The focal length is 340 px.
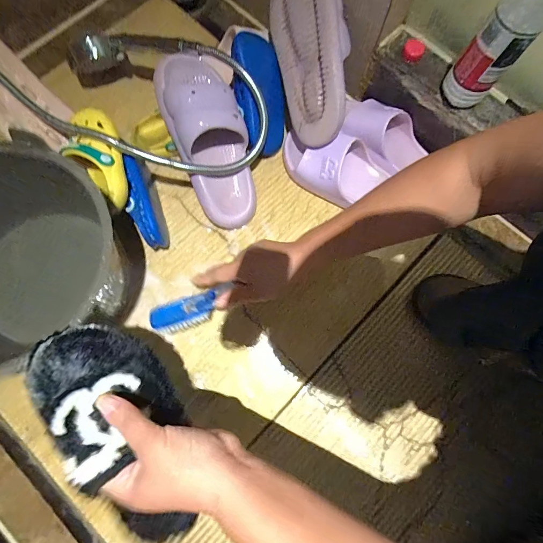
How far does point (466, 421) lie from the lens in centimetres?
49.1

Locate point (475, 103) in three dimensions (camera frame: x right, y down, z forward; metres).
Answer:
(0.299, -0.247, 0.493)

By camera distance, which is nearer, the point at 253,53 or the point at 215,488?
the point at 215,488

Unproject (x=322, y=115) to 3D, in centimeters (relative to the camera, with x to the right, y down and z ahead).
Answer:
(7.7, -23.6, 50.8)

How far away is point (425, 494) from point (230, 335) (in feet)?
1.176

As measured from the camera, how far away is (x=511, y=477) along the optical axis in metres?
0.449

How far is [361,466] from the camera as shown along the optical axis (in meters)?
0.491

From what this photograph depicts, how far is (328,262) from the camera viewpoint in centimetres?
55.8

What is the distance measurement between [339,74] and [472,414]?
0.525 metres

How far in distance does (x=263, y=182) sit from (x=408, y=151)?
260 mm

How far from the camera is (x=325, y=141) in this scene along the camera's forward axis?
0.519 metres

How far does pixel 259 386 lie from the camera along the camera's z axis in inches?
20.20

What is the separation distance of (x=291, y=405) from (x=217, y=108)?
45.3 cm

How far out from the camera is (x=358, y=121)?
0.571m

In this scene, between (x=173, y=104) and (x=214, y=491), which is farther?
(x=173, y=104)

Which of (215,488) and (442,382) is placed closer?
(215,488)

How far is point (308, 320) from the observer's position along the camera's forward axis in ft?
1.805

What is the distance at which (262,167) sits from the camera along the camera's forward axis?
601 mm

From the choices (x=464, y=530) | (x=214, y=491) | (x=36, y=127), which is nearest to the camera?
(x=214, y=491)

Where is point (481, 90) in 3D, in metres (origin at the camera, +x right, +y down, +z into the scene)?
(0.293, -0.252, 0.468)

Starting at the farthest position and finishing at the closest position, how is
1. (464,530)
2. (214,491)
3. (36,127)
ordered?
1. (36,127)
2. (464,530)
3. (214,491)

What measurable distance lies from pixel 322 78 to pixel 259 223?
237 mm

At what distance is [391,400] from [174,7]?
817 mm
